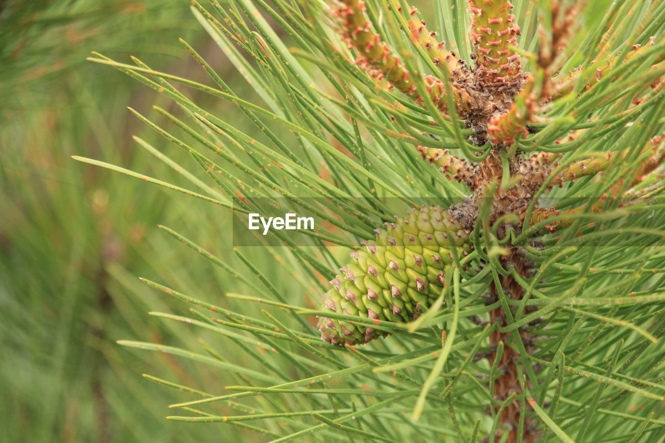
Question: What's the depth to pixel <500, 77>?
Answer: ~14.4 in

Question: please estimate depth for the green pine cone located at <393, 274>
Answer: ~14.6 in

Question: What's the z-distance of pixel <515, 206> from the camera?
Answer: ~14.9 in

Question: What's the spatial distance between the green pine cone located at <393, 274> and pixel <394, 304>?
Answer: ~0.5 in

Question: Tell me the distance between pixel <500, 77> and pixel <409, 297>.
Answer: ~3.7 in

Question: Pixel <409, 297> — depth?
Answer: ~14.7 in

